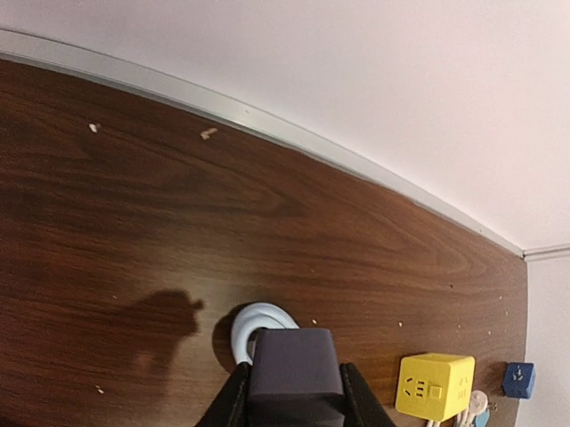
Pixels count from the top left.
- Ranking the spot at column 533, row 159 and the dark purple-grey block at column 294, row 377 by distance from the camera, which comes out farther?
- The spot at column 533, row 159 is deeper.
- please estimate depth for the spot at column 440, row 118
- 8.3 in from the camera.
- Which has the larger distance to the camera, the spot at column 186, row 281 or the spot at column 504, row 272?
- It would be the spot at column 504, row 272.
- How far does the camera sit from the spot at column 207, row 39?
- Maybe 6.2 in.
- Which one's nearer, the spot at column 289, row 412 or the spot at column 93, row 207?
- The spot at column 289, row 412 sits closer.
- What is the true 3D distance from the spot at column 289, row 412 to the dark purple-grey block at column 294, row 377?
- 0.4 in
